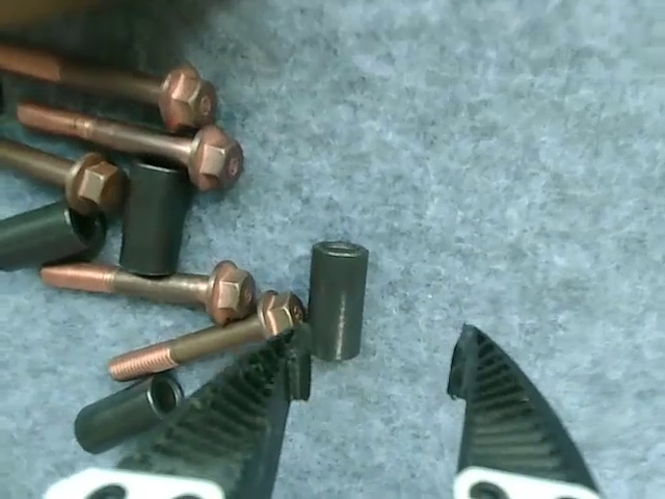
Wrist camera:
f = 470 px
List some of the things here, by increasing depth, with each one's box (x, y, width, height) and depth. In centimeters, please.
1. copper flange bolt: [0, 44, 217, 88]; 13.4 cm
2. copper flange bolt: [17, 103, 227, 88]; 13.7 cm
3. black metal sleeve: [308, 241, 61, 120]; 13.9 cm
4. black metal sleeve: [119, 161, 74, 116]; 14.3 cm
5. copper flange bolt: [0, 138, 127, 77]; 14.4 cm
6. copper flange bolt: [41, 261, 215, 63]; 14.4 cm
7. copper flange bolt: [109, 291, 195, 89]; 14.5 cm
8. black metal sleeve: [0, 202, 107, 68]; 14.8 cm
9. black metal sleeve: [74, 374, 109, 80]; 15.8 cm

